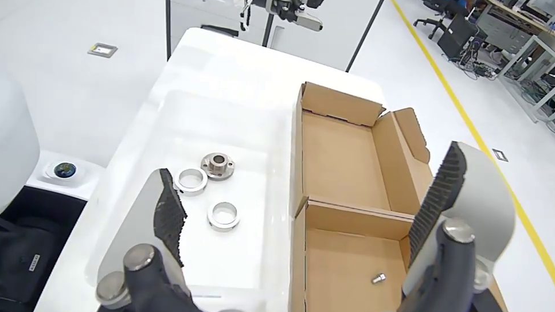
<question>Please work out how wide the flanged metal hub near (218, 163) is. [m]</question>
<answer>0.053 m</answer>
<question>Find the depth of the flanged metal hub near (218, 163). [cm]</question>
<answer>45.7 cm</answer>
